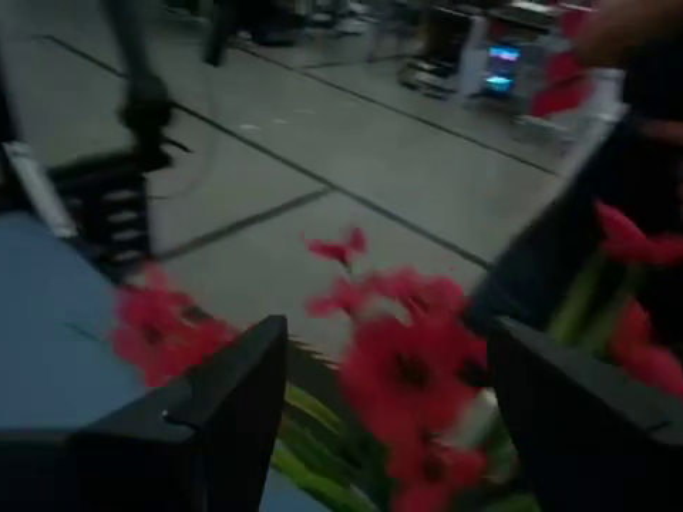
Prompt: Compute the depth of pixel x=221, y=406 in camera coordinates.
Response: about 6.5 cm

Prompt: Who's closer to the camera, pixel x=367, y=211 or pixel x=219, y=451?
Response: pixel x=219, y=451

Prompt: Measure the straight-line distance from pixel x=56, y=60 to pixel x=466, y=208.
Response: about 353.2 cm

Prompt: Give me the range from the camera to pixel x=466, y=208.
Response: about 285.8 cm

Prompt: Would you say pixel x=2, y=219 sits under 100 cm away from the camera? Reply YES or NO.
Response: YES

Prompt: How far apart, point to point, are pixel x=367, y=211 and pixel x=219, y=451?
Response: about 259.9 cm

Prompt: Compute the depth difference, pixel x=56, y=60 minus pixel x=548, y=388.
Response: about 375.5 cm

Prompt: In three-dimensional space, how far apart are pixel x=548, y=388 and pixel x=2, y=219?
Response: about 84.4 cm

